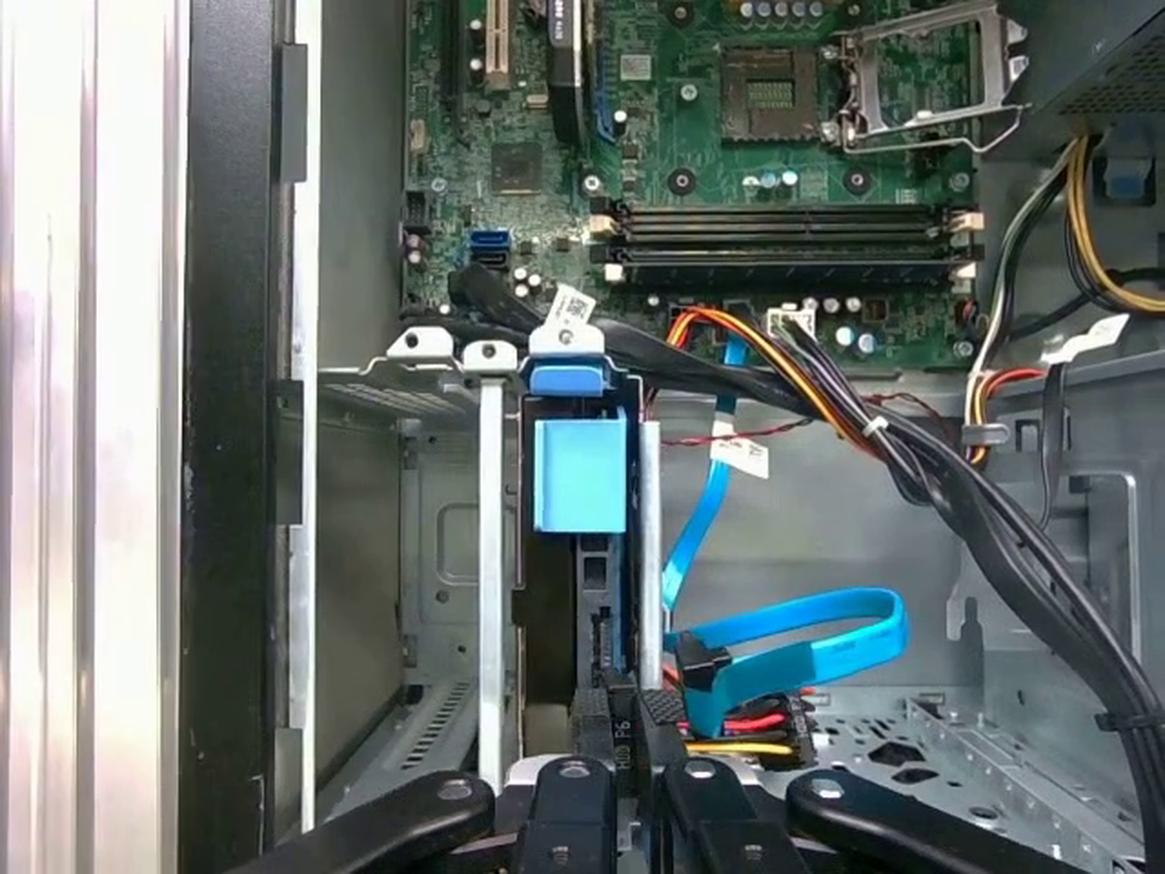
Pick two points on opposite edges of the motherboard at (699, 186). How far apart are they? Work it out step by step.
Actual size: about 24.2 cm
Opposite edges: (408, 186), (974, 186)
Apparent size = 974 - 408 = 566 px
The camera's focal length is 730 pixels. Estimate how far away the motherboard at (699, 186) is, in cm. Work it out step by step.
Depth = focal length * actual size / apparent size = 730 * 24.2 / 566 = 31.2 cm
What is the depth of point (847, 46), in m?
0.305
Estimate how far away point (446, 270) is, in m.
0.310
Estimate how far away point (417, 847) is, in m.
0.090
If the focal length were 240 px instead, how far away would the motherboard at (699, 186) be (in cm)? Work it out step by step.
Depth = focal length * actual size / apparent size = 240 * 24.2 / 566 = 10.3 cm
